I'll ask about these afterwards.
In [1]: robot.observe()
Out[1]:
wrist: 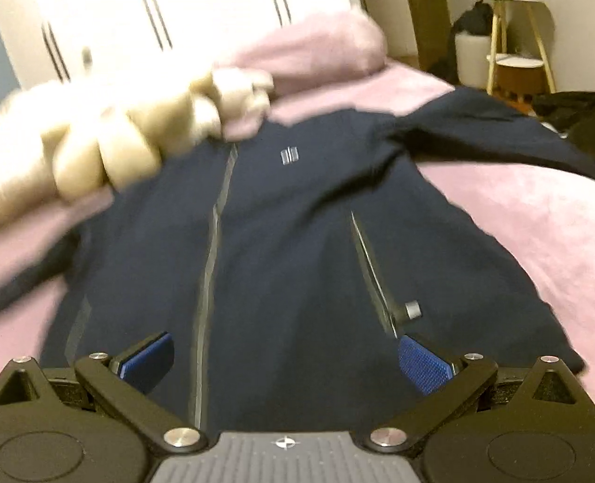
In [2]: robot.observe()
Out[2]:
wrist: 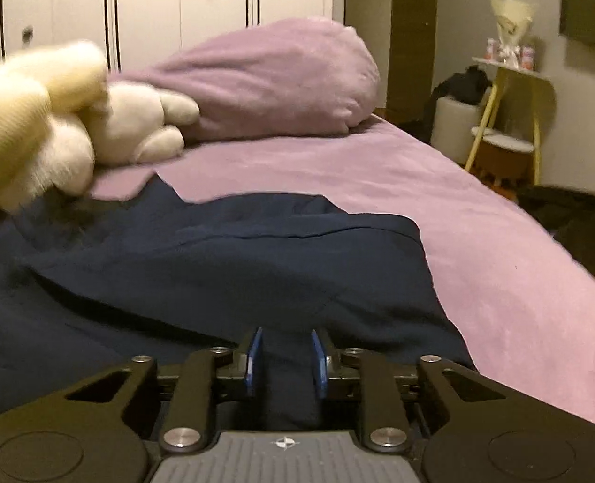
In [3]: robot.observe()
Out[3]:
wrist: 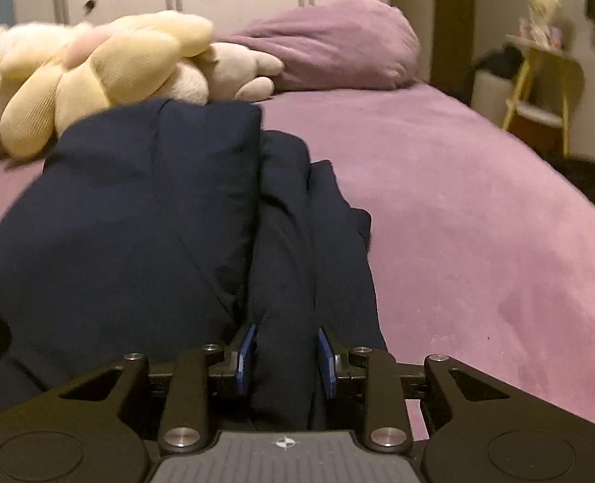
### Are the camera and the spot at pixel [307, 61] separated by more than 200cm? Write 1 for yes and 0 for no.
0

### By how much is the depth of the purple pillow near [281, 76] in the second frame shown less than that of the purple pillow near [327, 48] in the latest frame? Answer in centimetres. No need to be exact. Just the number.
15

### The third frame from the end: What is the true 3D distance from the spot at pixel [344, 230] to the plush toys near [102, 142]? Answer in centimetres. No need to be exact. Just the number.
69

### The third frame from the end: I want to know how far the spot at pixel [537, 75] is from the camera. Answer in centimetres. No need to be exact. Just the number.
158

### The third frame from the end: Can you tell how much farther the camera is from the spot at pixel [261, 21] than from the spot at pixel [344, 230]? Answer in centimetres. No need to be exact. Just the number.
158

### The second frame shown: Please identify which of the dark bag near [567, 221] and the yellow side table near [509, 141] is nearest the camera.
dark bag

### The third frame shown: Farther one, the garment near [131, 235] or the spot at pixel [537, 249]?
spot at pixel [537, 249]

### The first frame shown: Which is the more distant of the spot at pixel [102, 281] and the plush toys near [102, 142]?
plush toys near [102, 142]

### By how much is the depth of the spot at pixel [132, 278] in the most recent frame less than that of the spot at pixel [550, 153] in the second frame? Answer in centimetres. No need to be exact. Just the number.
133

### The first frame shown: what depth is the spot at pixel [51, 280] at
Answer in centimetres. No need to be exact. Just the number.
51

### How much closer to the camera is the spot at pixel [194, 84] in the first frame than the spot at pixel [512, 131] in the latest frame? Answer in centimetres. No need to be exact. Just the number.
98

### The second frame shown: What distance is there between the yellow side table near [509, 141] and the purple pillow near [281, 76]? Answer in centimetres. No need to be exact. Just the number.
153

